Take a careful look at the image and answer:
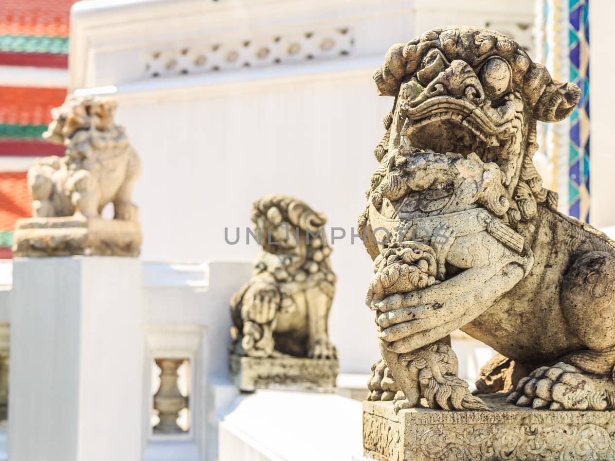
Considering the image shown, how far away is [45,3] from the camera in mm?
12812

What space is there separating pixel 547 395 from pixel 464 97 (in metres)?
0.82

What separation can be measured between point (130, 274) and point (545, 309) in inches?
145

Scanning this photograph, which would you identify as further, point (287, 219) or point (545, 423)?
point (287, 219)

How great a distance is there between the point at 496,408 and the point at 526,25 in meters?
5.90

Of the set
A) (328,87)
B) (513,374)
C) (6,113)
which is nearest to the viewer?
(513,374)

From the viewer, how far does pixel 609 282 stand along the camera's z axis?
2.65m

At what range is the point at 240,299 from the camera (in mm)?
5895

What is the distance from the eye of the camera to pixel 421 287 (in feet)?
8.34

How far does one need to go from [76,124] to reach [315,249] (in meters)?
1.70

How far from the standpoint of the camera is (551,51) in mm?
5922

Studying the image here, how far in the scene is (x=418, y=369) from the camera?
2.53 metres

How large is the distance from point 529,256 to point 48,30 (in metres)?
10.9

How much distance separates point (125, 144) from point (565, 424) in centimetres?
413

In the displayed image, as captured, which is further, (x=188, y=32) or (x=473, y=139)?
(x=188, y=32)

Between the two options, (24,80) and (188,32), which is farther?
(24,80)

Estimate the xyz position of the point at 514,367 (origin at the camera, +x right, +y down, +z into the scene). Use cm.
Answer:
(64, 42, 301)

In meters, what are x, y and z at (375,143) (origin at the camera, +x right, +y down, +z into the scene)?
(0.55, -0.70, 7.95)

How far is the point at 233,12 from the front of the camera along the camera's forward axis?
8.67 m

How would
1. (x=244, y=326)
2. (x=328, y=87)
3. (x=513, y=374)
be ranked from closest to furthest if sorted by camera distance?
(x=513, y=374)
(x=244, y=326)
(x=328, y=87)

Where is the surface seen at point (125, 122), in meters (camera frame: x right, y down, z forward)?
(-1.68, -1.00, 9.11)

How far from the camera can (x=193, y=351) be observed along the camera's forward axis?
20.6 ft

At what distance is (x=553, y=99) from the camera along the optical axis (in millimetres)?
2795
